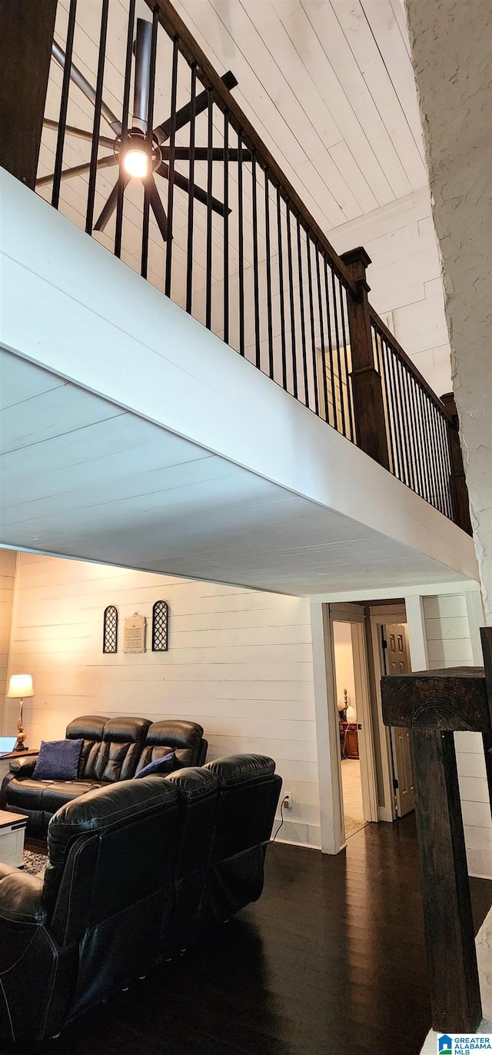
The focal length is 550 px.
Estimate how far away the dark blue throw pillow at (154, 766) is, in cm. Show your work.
Opposite edges: (135, 778), (176, 756)
Real size ≈ 36.5 cm
Size in pixels = √((176 - 135)² + (778 - 756)²) = 47 px
Depth = focal length × real size / size in pixels = 550 × 36.5 / 47 = 427.1 cm
